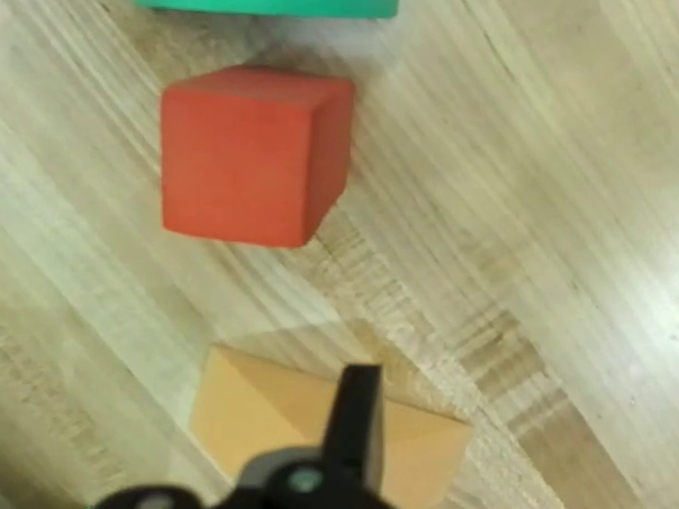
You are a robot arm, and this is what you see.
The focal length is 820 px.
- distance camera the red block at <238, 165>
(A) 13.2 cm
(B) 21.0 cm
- (B)
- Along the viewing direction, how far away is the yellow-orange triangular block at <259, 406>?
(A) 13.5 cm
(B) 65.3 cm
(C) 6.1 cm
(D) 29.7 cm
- (D)
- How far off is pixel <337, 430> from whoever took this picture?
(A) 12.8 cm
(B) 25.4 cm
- (A)
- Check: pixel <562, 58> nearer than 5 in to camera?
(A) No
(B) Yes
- (A)
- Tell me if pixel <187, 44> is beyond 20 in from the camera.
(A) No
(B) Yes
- (A)
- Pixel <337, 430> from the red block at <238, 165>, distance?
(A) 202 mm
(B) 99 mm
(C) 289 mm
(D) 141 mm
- (B)
